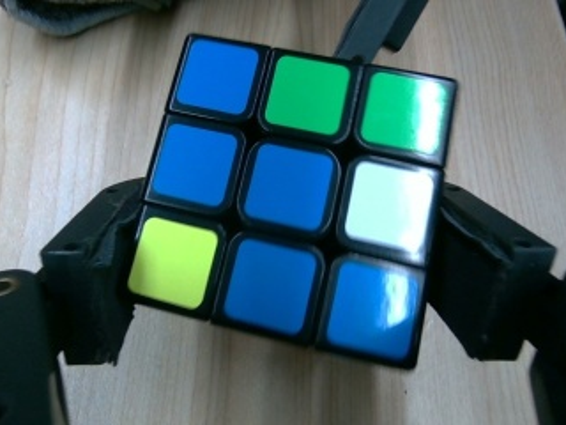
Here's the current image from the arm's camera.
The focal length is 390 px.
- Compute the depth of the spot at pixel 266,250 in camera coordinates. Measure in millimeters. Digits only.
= 65
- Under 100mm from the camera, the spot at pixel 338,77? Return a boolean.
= true
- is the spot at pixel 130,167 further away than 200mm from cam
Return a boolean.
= false
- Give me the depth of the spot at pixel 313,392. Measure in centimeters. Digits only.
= 11.6
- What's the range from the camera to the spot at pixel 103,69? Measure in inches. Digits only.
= 6.0
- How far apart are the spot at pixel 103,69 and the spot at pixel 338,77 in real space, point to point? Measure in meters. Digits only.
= 0.125
